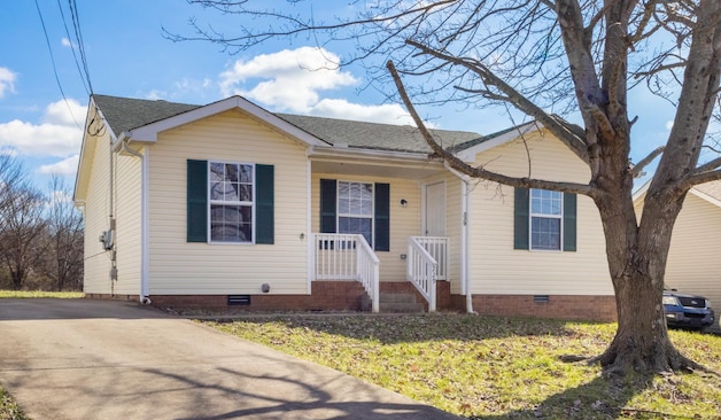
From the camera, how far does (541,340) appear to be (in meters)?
10.8

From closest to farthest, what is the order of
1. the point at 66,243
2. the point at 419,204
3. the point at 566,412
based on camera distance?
the point at 566,412
the point at 419,204
the point at 66,243

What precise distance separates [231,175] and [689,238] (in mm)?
14179

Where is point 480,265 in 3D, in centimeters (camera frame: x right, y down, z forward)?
(256, 119, 1498)

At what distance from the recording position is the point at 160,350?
25.5 feet

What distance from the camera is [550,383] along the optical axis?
7.51m

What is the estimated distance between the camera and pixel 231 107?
12974mm

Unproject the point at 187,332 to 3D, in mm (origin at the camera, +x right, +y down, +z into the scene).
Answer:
(-2281, 1614, 9261)

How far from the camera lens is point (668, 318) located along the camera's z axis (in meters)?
16.7

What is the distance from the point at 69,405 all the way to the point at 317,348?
154 inches

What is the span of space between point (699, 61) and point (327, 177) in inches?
331

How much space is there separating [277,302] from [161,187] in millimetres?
3060

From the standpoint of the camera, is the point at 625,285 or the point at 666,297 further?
the point at 666,297

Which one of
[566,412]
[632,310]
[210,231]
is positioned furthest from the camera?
[210,231]

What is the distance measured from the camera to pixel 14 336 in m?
8.16

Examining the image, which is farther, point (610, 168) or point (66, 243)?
point (66, 243)

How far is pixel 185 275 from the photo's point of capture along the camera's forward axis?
12798 millimetres

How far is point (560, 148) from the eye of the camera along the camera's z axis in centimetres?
1593

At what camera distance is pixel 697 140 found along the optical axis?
8.55 meters

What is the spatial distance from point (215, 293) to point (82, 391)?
7.20 m

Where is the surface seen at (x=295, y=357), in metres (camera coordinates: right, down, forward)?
(-0.74, 1.68, 7.97)

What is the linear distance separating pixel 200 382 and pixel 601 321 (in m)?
11.1

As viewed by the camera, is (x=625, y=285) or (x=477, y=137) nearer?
(x=625, y=285)
